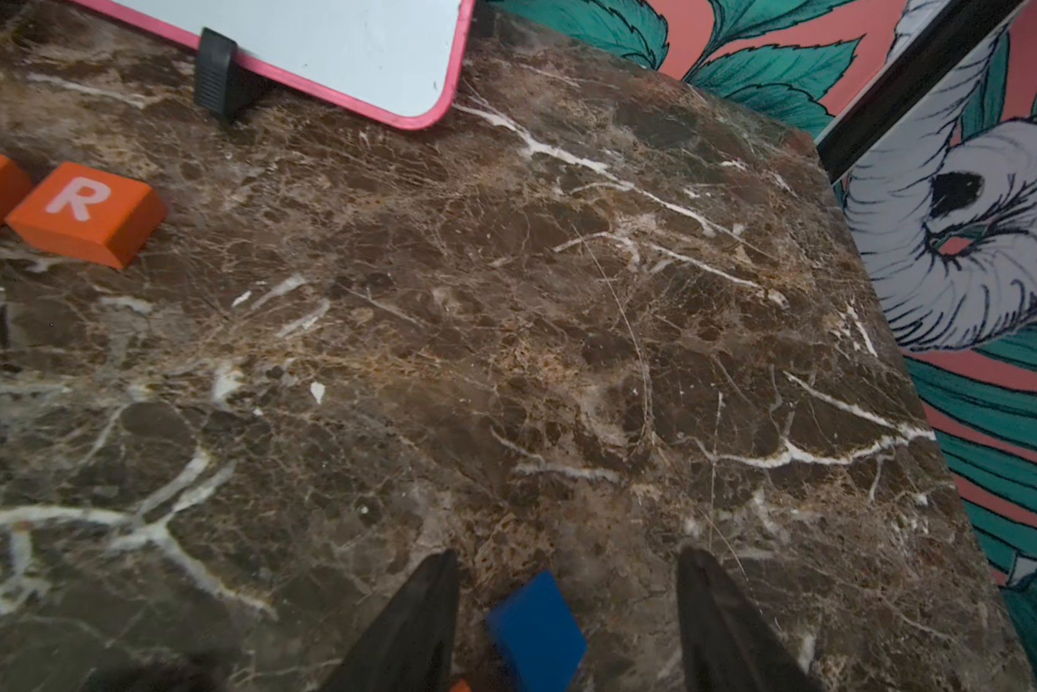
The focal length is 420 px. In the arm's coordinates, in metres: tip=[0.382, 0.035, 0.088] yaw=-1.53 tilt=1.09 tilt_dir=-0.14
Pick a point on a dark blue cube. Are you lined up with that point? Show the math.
Dark blue cube: pixel (538, 621)
Spot straight below the gripper: (498, 599)
Error right in the image ≈ 0.013 m
Error up in the image ≈ -0.007 m
Image right, in the arm's axes = (cos(yaw), sin(yaw)) = (cos(-1.53), sin(-1.53)) = (0.041, -0.999)
Image up, in the arm's axes = (-sin(yaw), cos(yaw)) = (0.999, 0.041)
Move = error right * image right + error up * image up = 0.013 * (0.041, -0.999) + (-0.007) * (0.999, 0.041) = (-0.006, -0.013) m
Target = tip + move = (0.382, 0.035) + (-0.006, -0.013) = (0.376, 0.022) m
Distance to move = sqrt((-0.006)^2 + (-0.013)^2) = 0.014 m
Lined up (within 0.02 m)? 0.014 < 0.02, so yes
